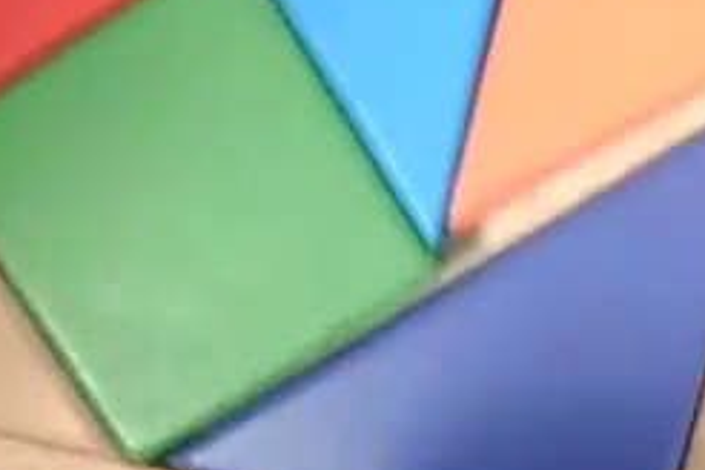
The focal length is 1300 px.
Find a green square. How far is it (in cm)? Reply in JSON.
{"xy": [179, 202], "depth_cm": 13.0}
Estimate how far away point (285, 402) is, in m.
0.132
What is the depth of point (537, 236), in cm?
12.7
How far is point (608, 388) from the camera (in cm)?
12.9
